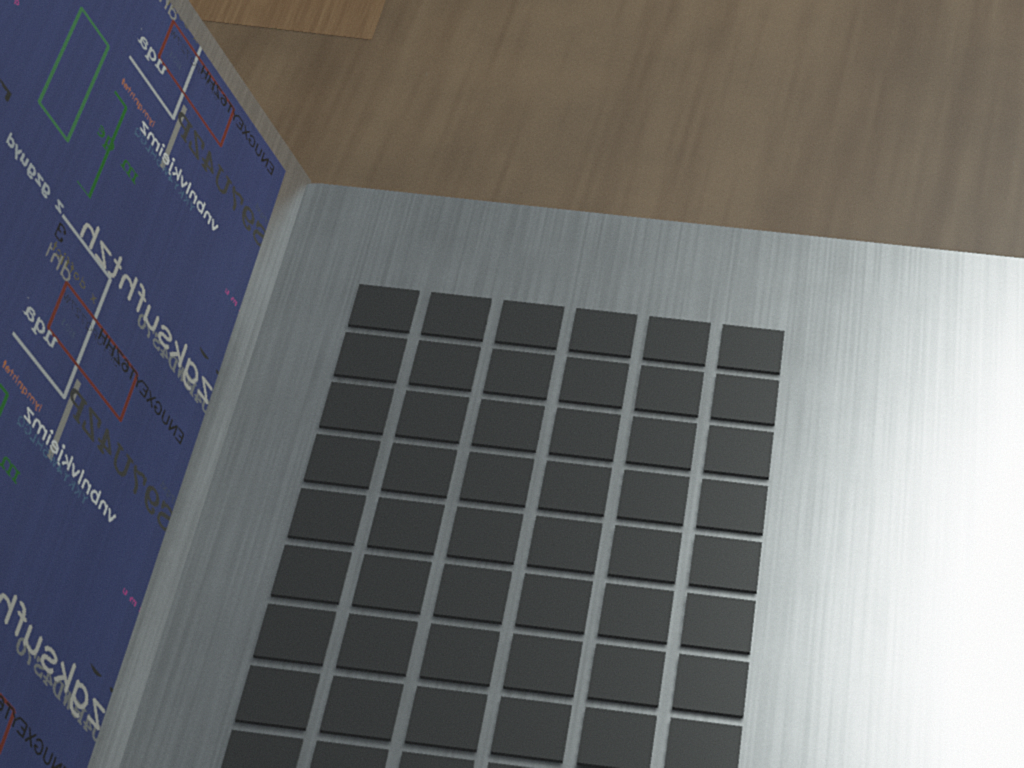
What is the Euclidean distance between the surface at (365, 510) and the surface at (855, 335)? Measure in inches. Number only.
5
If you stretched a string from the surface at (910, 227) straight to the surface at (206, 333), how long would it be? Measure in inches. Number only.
8
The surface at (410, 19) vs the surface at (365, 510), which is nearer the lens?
surface at (365, 510)
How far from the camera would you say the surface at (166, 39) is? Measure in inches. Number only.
27
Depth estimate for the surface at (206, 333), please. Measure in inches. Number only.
26
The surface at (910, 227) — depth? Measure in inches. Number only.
29
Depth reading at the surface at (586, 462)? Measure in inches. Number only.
26
